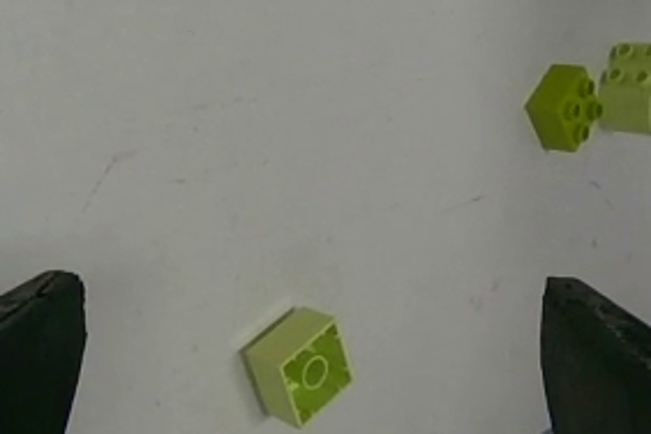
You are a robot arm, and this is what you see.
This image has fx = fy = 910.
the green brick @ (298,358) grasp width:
39 millimetres.
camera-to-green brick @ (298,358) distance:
342 millimetres.
